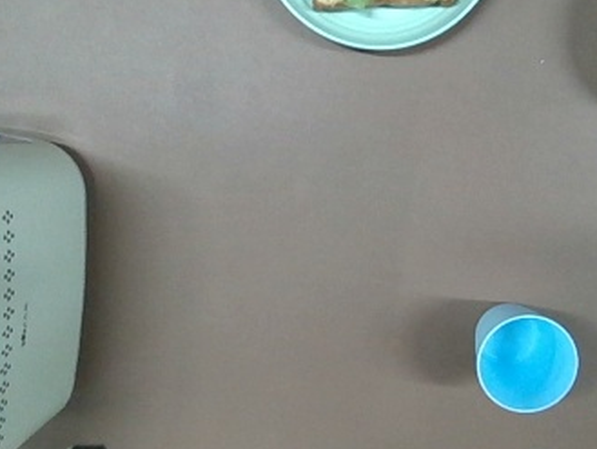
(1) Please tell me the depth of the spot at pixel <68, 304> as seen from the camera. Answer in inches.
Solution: Estimated at 23 in.
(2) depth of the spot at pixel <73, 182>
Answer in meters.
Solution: 0.60 m.
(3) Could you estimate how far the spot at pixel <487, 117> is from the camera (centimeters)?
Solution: Roughly 58 cm.
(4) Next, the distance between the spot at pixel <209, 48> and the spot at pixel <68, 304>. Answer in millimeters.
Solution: I get 243 mm.
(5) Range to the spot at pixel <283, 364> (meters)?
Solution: Around 0.63 m.
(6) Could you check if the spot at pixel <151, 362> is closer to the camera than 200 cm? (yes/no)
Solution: yes
